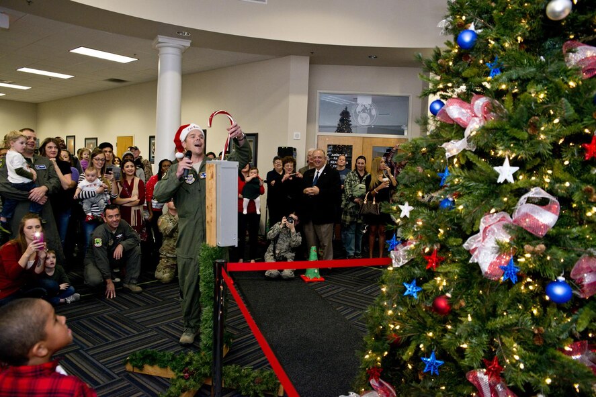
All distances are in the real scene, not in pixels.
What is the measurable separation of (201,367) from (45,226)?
281 centimetres

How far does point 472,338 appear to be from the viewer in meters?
1.38

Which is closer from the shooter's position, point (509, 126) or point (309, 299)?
point (509, 126)

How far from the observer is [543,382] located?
127 centimetres

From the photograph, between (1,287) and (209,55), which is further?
(209,55)

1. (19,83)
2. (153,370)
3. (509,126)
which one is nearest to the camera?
(509,126)

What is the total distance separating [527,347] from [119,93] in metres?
12.6

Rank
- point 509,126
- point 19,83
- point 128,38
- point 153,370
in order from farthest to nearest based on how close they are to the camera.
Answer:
point 19,83 > point 128,38 > point 153,370 > point 509,126

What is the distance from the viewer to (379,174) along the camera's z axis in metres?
6.02

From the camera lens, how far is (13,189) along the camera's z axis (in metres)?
4.16

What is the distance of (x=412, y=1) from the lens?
6957mm

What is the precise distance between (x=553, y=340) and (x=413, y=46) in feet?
21.2

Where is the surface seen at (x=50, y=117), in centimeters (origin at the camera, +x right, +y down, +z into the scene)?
(-879, -286, 1489)

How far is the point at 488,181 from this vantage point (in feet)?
4.69

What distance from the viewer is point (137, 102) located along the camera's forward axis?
11352 millimetres

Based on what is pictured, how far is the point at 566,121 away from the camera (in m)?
1.34

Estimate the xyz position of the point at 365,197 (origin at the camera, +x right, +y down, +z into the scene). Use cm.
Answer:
(98, -1, 610)

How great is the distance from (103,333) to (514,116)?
11.4ft

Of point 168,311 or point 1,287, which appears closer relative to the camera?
point 1,287

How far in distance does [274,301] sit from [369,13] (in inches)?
200

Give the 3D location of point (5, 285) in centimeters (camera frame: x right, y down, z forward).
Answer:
(-234, 69, 335)

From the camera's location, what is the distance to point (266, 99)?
8.39 m

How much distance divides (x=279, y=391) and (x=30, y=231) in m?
2.48
